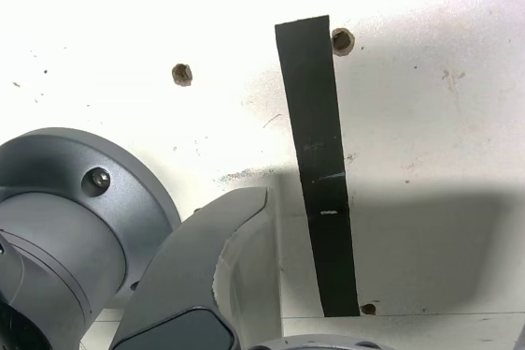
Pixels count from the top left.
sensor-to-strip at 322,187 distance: 17 centimeters
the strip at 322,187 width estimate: 2 centimeters
